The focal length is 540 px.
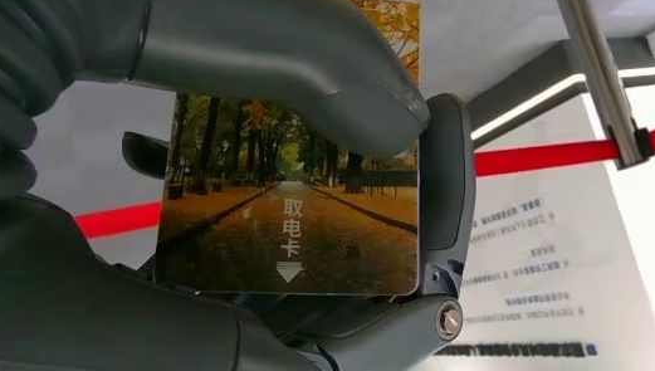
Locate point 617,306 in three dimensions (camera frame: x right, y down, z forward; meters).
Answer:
(1.598, 0.667, 2.775)

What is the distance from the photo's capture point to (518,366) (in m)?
3.505

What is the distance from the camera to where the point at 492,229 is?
142.79 inches

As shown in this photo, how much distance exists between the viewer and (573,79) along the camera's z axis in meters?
2.849

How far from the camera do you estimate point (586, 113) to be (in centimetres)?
278.0

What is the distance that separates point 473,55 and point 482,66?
0.763ft

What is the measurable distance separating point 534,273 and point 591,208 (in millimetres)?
632

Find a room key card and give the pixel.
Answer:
(296, 140)

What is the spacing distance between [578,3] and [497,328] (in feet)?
9.684

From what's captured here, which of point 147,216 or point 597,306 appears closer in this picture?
point 147,216

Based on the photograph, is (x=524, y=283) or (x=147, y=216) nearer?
(x=147, y=216)

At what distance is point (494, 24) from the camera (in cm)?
247.6

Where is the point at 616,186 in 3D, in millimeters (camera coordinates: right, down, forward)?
(1565, 5, 2744)

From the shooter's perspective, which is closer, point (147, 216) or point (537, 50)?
point (147, 216)

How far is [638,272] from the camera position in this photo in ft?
8.670

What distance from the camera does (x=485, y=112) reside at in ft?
11.389

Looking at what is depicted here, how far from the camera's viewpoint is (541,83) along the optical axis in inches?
120.12

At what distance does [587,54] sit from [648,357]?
220.0 centimetres
